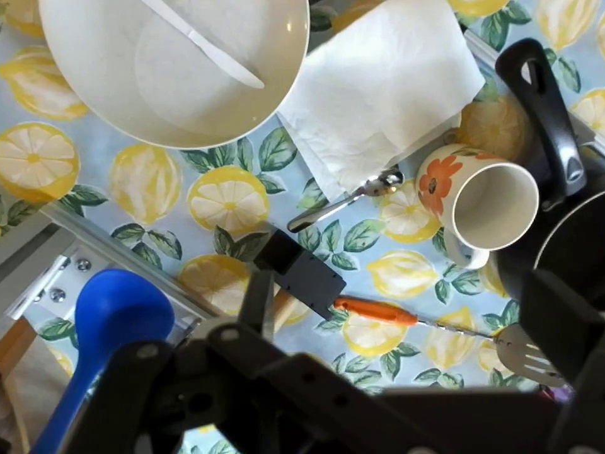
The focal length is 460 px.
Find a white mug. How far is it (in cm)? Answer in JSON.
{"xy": [457, 172], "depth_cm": 41.2}
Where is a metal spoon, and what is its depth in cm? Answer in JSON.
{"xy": [382, 185], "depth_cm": 46.8}
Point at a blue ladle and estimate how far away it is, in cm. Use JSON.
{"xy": [124, 311], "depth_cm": 43.2}
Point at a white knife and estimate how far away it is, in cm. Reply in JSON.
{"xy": [225, 62], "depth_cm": 41.9}
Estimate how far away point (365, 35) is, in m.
0.407
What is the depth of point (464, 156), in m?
0.429
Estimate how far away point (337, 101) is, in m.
0.447
